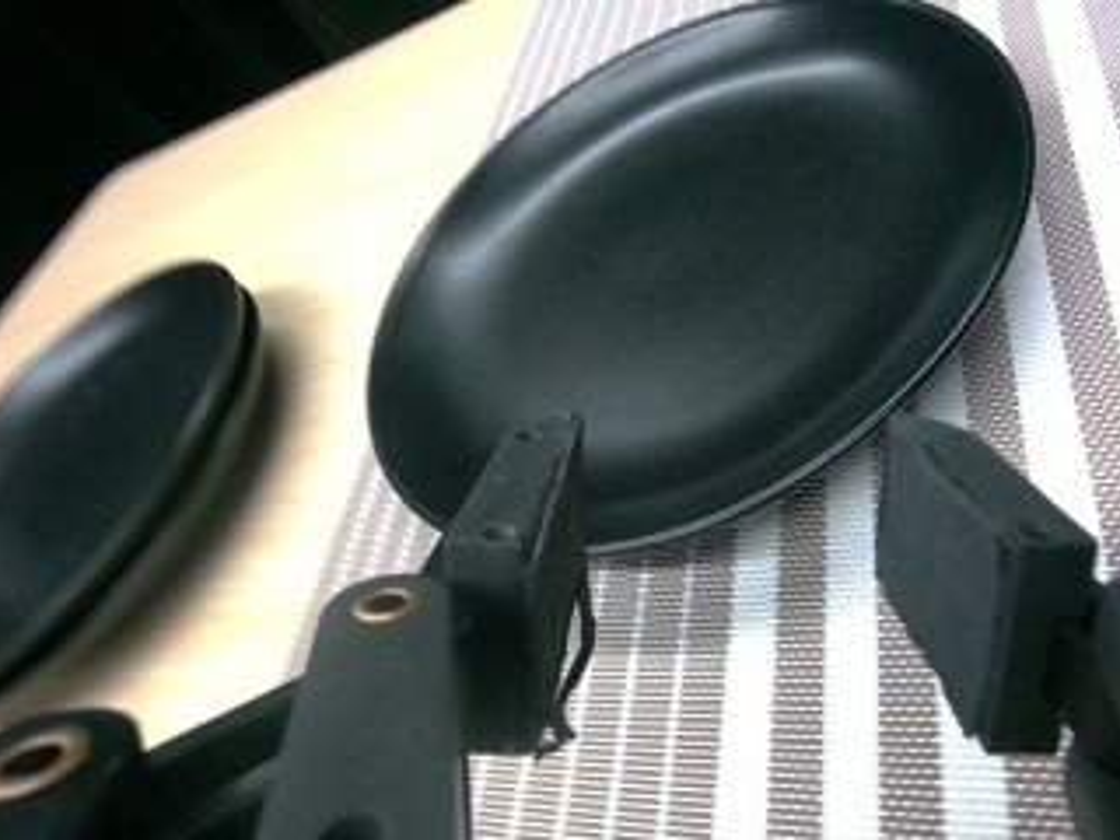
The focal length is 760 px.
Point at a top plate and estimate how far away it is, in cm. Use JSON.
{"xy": [701, 271], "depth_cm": 24.4}
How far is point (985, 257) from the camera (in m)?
0.172
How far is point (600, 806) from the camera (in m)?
0.169
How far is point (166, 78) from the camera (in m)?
1.487
